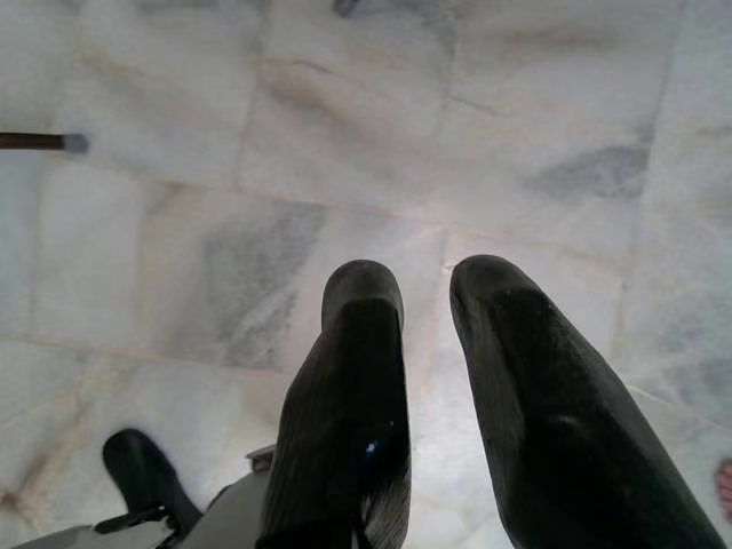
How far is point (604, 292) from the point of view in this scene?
665 mm

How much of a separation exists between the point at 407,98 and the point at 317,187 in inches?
7.46

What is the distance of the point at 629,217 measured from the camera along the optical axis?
2.213ft

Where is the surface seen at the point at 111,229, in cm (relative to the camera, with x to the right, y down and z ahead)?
(-36.3, -5.9, 64.7)

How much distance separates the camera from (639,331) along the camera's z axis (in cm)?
66.2

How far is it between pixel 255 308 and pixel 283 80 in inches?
13.35

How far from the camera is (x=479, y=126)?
671mm

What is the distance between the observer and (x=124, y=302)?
636mm

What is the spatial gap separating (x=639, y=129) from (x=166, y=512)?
871 millimetres

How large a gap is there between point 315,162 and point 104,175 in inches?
12.07

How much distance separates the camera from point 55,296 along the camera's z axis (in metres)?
0.633

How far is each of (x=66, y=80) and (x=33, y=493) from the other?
0.587 metres

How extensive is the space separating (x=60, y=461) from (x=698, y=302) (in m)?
0.942

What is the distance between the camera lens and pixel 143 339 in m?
0.633

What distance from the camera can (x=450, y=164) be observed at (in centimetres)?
66.5

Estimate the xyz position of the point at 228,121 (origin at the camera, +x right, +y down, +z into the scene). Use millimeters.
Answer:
(-201, -219, 666)

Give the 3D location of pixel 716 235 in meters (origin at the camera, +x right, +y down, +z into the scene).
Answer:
(0.532, -0.054, 0.678)

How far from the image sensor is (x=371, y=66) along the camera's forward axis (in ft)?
2.219
